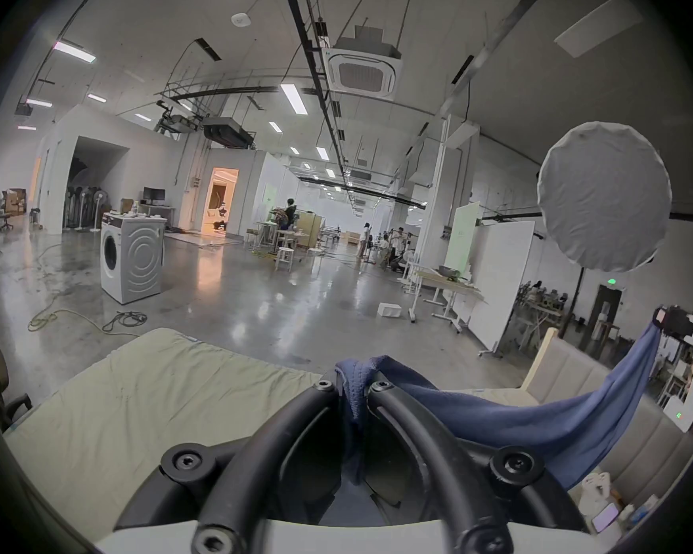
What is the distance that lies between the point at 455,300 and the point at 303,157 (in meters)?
6.754

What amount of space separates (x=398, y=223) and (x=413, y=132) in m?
3.221

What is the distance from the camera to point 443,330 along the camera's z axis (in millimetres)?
3091

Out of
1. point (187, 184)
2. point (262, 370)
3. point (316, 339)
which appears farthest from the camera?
point (187, 184)

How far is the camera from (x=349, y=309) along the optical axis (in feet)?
10.720

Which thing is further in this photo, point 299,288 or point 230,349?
point 299,288

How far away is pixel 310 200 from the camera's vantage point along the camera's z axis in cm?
726.8

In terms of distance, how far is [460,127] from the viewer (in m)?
3.145

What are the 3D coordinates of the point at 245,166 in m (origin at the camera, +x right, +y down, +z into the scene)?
(-3.188, -3.474, 6.115)

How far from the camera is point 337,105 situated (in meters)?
5.875

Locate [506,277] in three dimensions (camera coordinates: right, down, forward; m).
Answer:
(2.088, 0.014, 2.464)

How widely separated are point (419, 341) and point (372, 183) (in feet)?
21.179

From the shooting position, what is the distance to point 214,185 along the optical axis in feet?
20.666

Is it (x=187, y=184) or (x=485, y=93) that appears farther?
(x=187, y=184)

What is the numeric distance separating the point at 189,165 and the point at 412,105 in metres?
6.923

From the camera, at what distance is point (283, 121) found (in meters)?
6.158

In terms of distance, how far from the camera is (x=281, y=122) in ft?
20.348

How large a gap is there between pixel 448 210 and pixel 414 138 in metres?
3.248

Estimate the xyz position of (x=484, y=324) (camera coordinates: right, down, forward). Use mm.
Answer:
(1947, 680, 2774)

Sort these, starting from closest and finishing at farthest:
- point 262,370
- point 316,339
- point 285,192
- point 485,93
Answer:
point 262,370 < point 316,339 < point 485,93 < point 285,192

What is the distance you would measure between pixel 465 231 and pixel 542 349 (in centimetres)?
331.9

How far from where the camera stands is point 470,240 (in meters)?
3.470

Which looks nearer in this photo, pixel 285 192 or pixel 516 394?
pixel 516 394
